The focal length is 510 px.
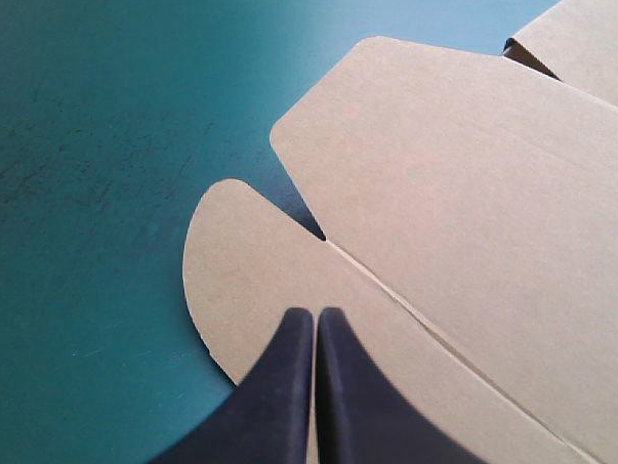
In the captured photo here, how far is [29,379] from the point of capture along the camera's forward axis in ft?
0.989

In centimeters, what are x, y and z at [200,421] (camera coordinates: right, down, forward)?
(-6.0, 10.5, 28.7)

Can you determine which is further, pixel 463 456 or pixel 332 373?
pixel 332 373

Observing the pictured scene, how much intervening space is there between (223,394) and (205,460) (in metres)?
0.244

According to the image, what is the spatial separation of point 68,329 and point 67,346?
1.2cm

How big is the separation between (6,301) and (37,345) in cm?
4.3

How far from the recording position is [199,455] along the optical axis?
0.065 m

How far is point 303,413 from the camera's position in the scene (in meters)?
0.079

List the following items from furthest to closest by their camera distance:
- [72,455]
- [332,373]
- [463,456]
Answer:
[72,455] → [332,373] → [463,456]

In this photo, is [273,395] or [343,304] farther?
[343,304]

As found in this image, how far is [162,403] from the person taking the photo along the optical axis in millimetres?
293

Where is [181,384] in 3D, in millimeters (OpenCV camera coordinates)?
(-74, 88, 299)

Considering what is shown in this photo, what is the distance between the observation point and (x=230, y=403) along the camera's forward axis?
8.1 centimetres

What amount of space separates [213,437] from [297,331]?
0.122 ft

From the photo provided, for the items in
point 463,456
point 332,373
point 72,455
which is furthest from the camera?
point 72,455

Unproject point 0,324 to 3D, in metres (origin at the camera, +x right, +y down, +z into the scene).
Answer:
(-0.194, 0.058, 0.324)

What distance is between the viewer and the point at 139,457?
0.276 metres

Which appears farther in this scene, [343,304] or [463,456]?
[343,304]

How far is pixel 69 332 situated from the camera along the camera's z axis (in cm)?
32.0

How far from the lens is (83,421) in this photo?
0.940ft

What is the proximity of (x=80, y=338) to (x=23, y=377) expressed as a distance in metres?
0.036

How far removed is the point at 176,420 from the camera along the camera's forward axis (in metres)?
0.287
